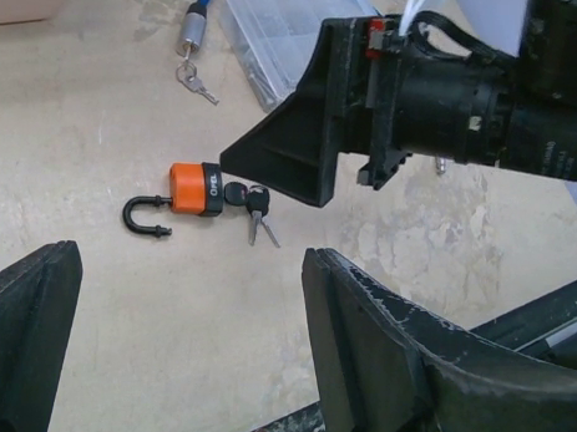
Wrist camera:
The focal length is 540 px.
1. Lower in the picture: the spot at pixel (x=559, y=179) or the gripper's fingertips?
the gripper's fingertips
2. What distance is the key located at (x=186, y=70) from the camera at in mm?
roughly 532 mm
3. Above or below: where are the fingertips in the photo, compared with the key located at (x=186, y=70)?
below
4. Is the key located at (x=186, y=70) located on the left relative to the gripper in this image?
yes
